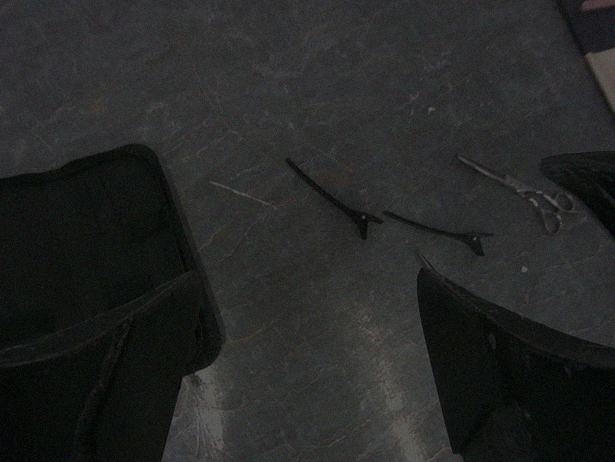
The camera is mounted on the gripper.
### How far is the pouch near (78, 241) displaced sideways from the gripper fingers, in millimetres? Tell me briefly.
Just about 209 mm left.

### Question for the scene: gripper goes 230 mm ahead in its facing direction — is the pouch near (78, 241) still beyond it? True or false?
False.

